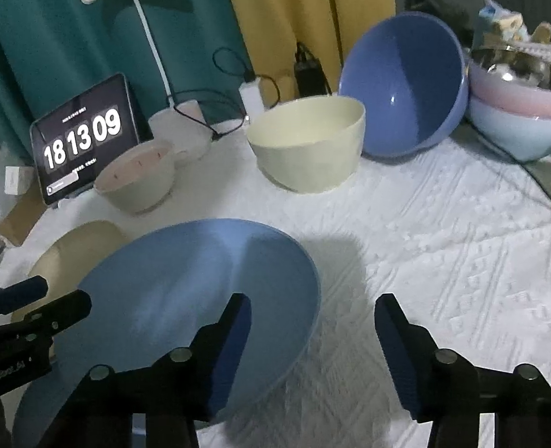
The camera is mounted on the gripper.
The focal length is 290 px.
### Estimate how far from the lens the blue deep plate near (191, 291) is.
8.9 inches

### Could you estimate how far the cream bowl near (310, 145) is from the camera?
9.0 inches

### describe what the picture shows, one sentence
Black gripper fingers reach over a white-covered table holding blue and cream bowls and dishes, with a digital clock, cables and green and yellow curtains behind.

### How much distance separates the camera from pixel (110, 270)?
8.8 inches

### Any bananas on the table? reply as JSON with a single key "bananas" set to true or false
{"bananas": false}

### How far into the scene is pixel (332, 34), counting from the camera?
14.4 inches

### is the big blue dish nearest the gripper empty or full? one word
Empty

